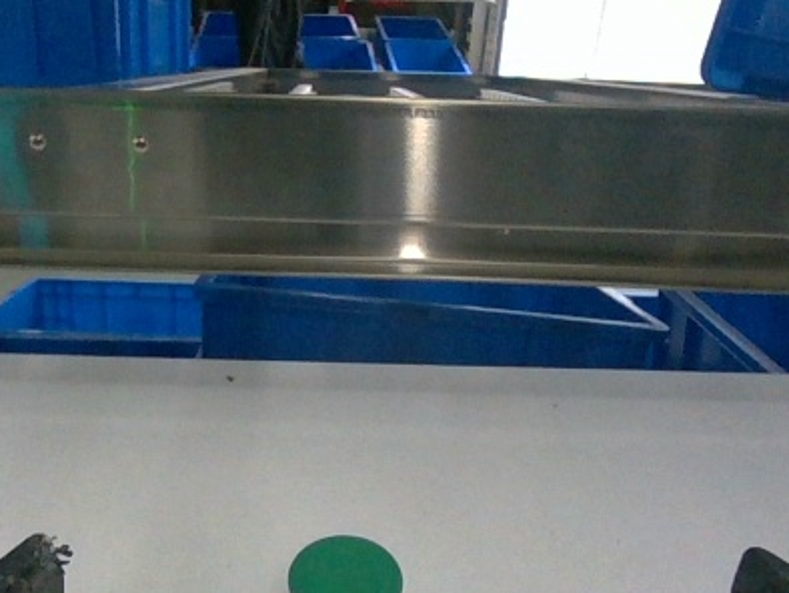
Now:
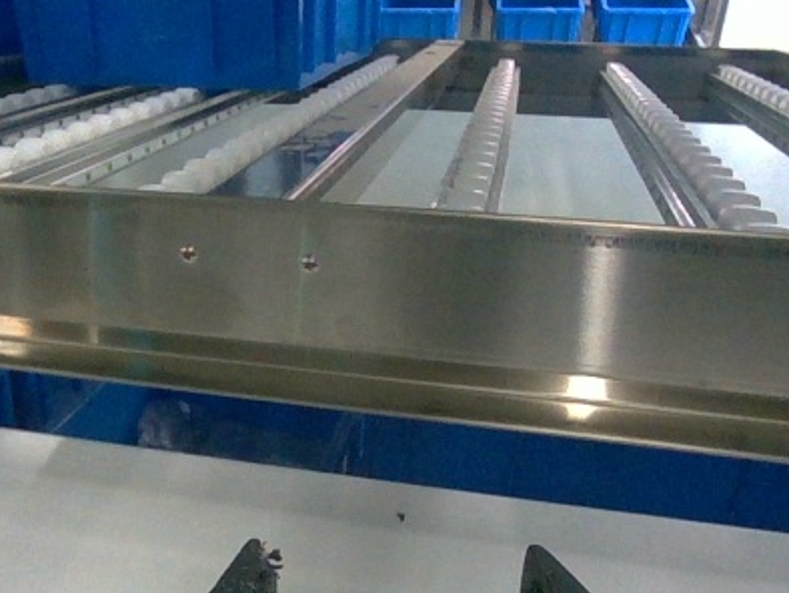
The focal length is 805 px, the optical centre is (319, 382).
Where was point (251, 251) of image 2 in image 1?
[89, 136]
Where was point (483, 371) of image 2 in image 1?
[284, 229]
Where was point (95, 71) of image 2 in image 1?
out of view
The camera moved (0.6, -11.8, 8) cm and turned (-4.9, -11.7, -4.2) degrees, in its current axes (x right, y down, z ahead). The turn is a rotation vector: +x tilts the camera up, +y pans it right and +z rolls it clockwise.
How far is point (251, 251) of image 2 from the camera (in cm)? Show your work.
Match in image 1: (89, 136)
Lens distortion: small
Corrected for the turn = (89, 136) rotated by (4.9, 11.7, 4.2) degrees = (276, 58)
Shift in y = 58 - 251 = -193 px
Pixels from centre = 58 - 382 = -324 px
Depth = (focal length * move down - pixels from centre * move ahead) / shift = (805 * (-11.8) - (-324) * 8) / (-193) = (-9499 - (-2592)) / (-193) = -6907 / (-193) = 35.8 cm
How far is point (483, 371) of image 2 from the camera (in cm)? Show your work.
Match in image 1: (284, 229)
Lens distortion: small
Corrected for the turn = (284, 229) rotated by (4.9, 11.7, 4.2) degrees = (465, 157)
Shift in y = 157 - 371 = -214 px
Pixels from centre = 157 - 382 = -225 px
Depth = (focal length * move down - pixels from centre * move ahead) / shift = (805 * (-11.8) - (-225) * 8) / (-214) = (-9499 - (-1800)) / (-214) = -7699 / (-214) = 36.0 cm
